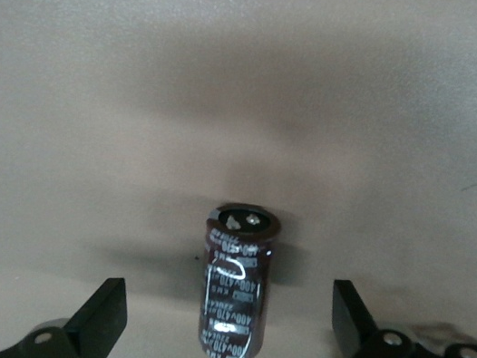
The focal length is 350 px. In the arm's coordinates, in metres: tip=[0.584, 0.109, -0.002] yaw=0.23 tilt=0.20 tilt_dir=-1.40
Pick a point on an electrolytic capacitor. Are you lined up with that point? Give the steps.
Electrolytic capacitor: at (237, 283)
Spot straight below the gripper: (229, 298)
Error right in the image ≈ 0.005 m
Error up in the image ≈ 0.023 m
Image right, in the arm's axes = (cos(yaw), sin(yaw)) = (cos(0.23), sin(0.23)) = (0.974, 0.228)
Image up, in the arm's axes = (-sin(yaw), cos(yaw)) = (-0.228, 0.974)
Move = error right · image right + error up · image up = 0.005 · (0.974, 0.228) + 0.023 · (-0.228, 0.974) = (0.000, 0.024) m
Goal = tip + move = (0.584, 0.109) + (0.000, 0.024) = (0.584, 0.133) m
Distance to move = √(0.000² + 0.024²) = 0.024 m
Lined up (within 0.02 m)? 0.024 ≥ 0.02, so no
